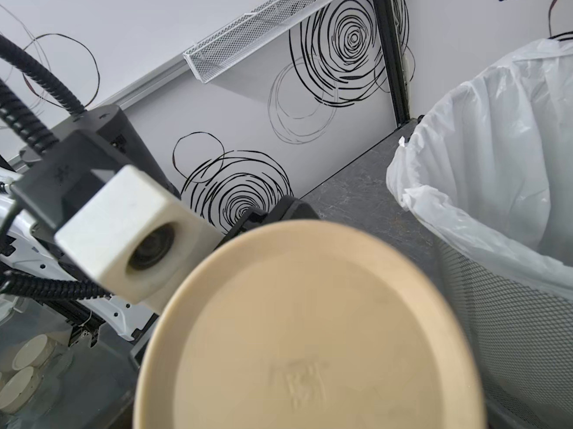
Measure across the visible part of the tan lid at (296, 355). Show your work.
Actual size: about 7.5 cm
Edge pixels: (145, 355), (470, 355)
Apparent size = 470 - 145 = 325 px
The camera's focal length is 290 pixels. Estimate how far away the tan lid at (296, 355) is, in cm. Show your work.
Depth = focal length * actual size / apparent size = 290 * 7.5 / 325 = 6.7 cm
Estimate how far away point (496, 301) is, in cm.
20.9
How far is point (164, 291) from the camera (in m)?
0.11
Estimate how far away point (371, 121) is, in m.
0.86
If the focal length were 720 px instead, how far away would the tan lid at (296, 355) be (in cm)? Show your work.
Depth = focal length * actual size / apparent size = 720 * 7.5 / 325 = 16.6 cm
